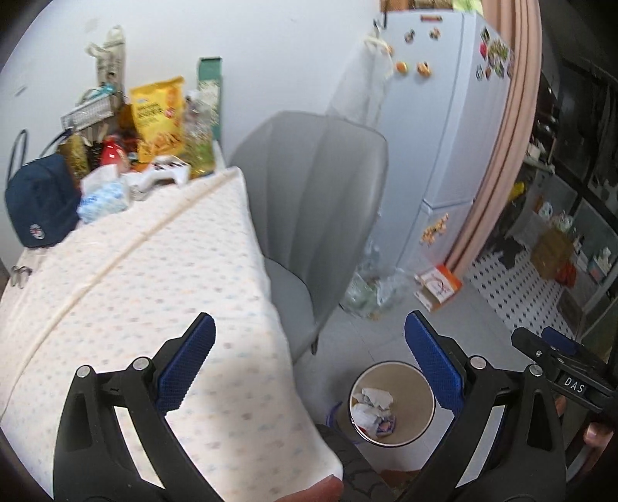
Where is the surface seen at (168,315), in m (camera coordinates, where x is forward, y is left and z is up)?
(0.265, 0.185, -0.089)

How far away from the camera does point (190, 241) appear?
376 millimetres

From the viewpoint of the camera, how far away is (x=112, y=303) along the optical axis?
25.7cm

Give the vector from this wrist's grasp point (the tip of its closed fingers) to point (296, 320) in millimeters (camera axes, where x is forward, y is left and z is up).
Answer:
(490, 34, -160)

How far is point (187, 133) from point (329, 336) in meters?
0.985

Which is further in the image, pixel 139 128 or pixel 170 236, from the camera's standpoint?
pixel 139 128

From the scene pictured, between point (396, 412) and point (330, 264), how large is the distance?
1.843ft

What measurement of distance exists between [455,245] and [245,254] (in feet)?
4.288

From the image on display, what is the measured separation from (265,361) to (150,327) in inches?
6.23

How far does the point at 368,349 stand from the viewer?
100.9 cm

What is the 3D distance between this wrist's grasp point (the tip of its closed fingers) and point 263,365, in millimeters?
151

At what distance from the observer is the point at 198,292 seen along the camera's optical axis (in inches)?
11.87

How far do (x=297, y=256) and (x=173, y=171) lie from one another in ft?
1.403

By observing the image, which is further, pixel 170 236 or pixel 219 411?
pixel 170 236

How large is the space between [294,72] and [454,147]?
0.735 metres

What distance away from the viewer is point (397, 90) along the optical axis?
2.686ft

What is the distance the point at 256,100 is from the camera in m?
0.865

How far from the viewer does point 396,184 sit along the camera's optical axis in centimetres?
102.7

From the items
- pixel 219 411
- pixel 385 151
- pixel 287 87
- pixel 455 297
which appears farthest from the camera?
pixel 455 297

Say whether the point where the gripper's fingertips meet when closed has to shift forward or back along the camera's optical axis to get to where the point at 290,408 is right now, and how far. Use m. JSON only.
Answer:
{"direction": "forward", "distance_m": 0.073}

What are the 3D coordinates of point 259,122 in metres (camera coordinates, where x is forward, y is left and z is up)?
(0.937, 0.218, 0.560)

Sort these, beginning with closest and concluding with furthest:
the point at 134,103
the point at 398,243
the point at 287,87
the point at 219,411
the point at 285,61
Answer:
the point at 219,411, the point at 134,103, the point at 285,61, the point at 287,87, the point at 398,243

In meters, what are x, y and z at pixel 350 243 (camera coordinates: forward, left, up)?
(0.489, -0.087, 0.010)

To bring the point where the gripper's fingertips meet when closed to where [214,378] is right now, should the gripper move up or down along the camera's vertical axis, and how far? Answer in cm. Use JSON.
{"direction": "down", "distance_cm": 10.7}

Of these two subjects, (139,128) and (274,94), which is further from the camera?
(274,94)

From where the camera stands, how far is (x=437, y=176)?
80.6 cm

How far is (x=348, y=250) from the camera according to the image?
494mm
